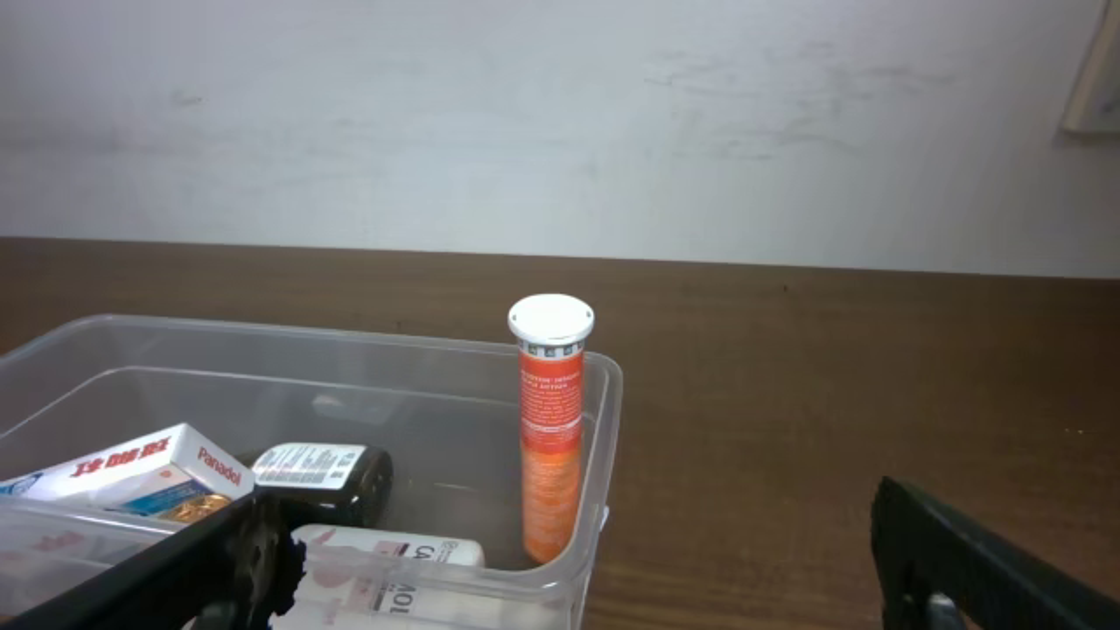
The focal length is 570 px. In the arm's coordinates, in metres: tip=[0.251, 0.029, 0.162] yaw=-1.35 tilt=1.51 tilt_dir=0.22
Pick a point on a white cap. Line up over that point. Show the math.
White cap: at (550, 315)
Where the gripper would land: below the picture
Offset right in the picture ≈ -0.003 m
Offset up in the picture ≈ 0.135 m
Picture right, in the arm's axes = (cos(yaw), sin(yaw)) = (cos(-1.35), sin(-1.35)) = (0.219, -0.976)
Picture up, in the arm's axes = (-sin(yaw), cos(yaw)) = (0.976, 0.219)
Move = offset right × picture right + offset up × picture up = -0.003 × (0.219, -0.976) + 0.135 × (0.976, 0.219) = (0.131, 0.032) m
Target = tip + move = (0.251, 0.029) + (0.131, 0.032) = (0.382, 0.061) m
Length of the move = √(0.131² + 0.032²) = 0.135 m
Lined up before the move (within 0.02 m)? 0.135 ≥ 0.02, so no
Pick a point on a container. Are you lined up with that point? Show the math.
Container: at (118, 377)
Where the gripper would land: below the picture
Offset right in the picture ≈ -0.268 m
Offset up in the picture ≈ 0.212 m
Picture right, in the arm's axes = (cos(yaw), sin(yaw)) = (cos(-1.35), sin(-1.35)) = (0.219, -0.976)
Picture up, in the arm's axes = (-sin(yaw), cos(yaw)) = (0.976, 0.219)
Move = offset right × picture right + offset up × picture up = -0.268 × (0.219, -0.976) + 0.212 × (0.976, 0.219) = (0.148, 0.308) m
Target = tip + move = (0.251, 0.029) + (0.148, 0.308) = (0.399, 0.337) m
Length of the move = √(0.148² + 0.308²) = 0.342 m
Lined up (within 0.02 m)? 0.342 ≥ 0.02, so no
